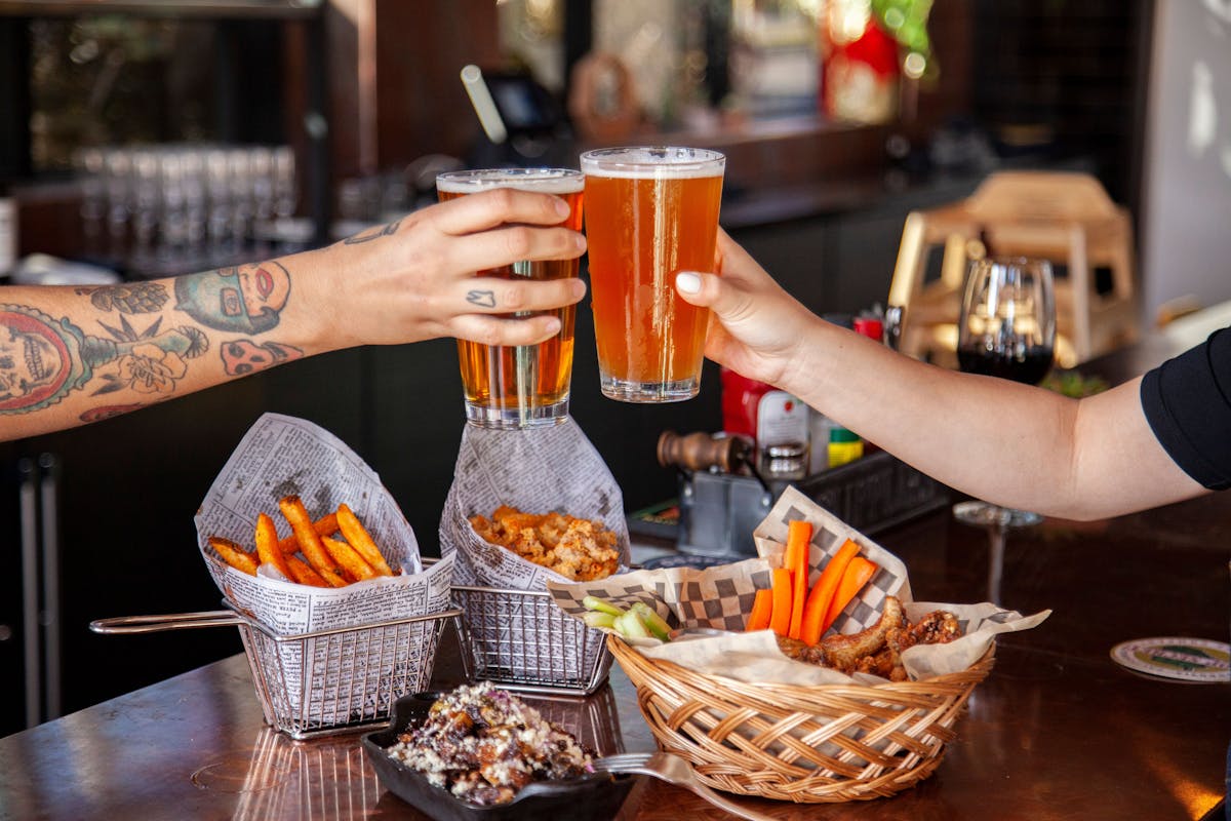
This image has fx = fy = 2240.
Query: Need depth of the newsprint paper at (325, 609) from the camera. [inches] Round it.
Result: 51 inches
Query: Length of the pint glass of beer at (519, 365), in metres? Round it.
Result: 0.15 metres
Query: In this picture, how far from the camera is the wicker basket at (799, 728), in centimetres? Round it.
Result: 122 centimetres
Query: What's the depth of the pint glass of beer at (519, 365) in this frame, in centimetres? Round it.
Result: 127 centimetres
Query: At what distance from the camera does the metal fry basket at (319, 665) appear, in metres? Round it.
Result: 1.30 metres
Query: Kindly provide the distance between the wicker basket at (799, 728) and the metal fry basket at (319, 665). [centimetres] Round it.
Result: 28 centimetres
